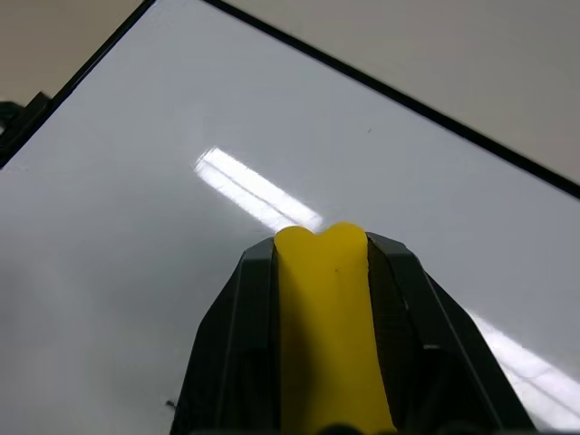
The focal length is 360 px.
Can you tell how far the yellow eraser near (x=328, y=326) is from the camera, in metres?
0.088
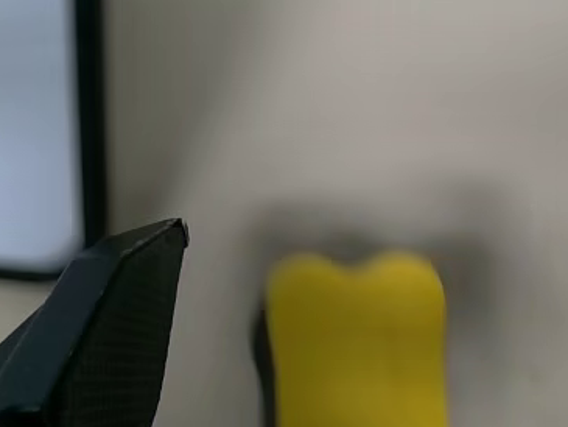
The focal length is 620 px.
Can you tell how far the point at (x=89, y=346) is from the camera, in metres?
0.068
